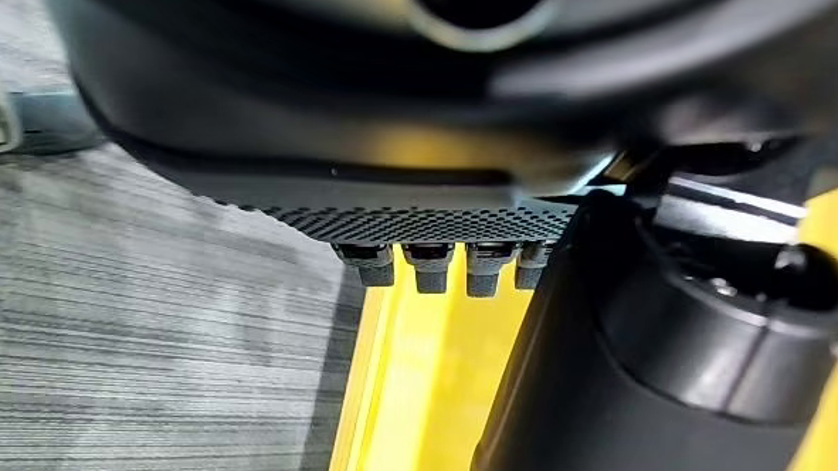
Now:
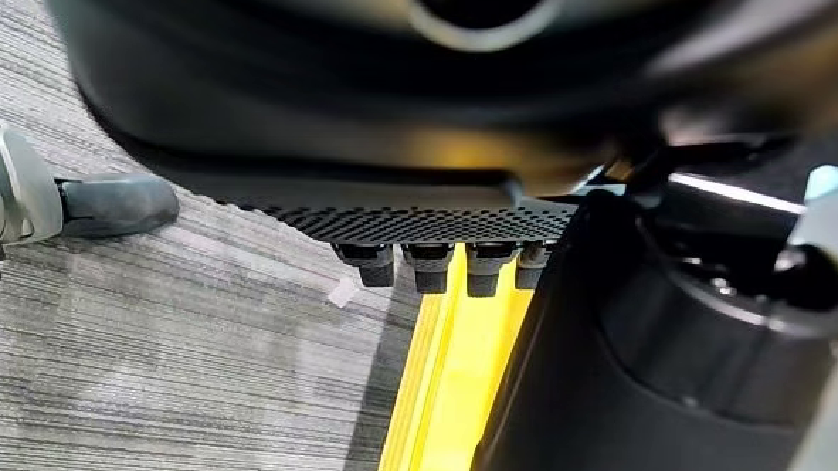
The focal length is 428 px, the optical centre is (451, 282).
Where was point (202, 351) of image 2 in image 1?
[168, 269]
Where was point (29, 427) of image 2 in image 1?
[7, 344]
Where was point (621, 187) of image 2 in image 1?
on the gripper
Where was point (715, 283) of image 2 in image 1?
on the gripper
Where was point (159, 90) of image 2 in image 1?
on the gripper
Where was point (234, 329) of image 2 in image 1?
[200, 248]
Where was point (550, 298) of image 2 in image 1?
on the gripper
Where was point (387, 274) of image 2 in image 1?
on the gripper
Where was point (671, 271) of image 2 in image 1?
on the gripper
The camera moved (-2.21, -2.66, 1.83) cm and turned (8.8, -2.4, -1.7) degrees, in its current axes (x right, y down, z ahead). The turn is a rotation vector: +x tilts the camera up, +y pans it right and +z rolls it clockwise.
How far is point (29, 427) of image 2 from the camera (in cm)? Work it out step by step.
Same point in image 1: (7, 344)
Lens distortion: small
Without the rotation = (7, 344) rotated by (-8.8, 2.4, 1.7) degrees = (27, 396)
Parallax in y = 396 − 427 = -31 px
Pixels from centre = 396 − 282 = 114 px
Depth = (focal length × move down − pixels from centre × move ahead) ÷ parallax = (428 × (-2.66) − 114 × 1.83) ÷ (-31) = (-1138.48 − 208.62) ÷ (-31) = -1347.1 ÷ (-31) = 43.5 cm
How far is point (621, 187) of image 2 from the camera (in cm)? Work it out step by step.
Same point in image 1: it moves with the camera, so can't triangulate
Depth by eye ≈ 6.8 cm
